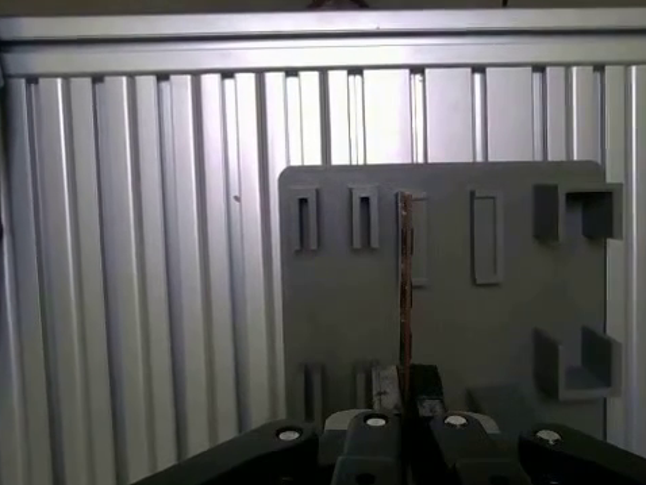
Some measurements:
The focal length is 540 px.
Looking at this photo, what's the depth of the spot at (448,365)? Roughly 33.9 centimeters.
I'd like the distance from the camera to the spot at (588,289). Roughly 33.4 centimeters.
What's the range from the camera to the spot at (434,174)? Roughly 32.7 centimeters.
What's the depth to the spot at (169,187)? Roughly 34.0 centimeters.
Please determine how far apart the spot at (588,289) and the spot at (434,174) are. Roughly 12.5 centimeters.
Can you tell how far the spot at (348,341) is from the camera? Roughly 33.8 centimeters.
The spot at (643,156) from the spot at (348,341), distance? Roughly 22.6 centimeters.
Camera-to-spot at (529,251) range? Roughly 33.1 centimeters.
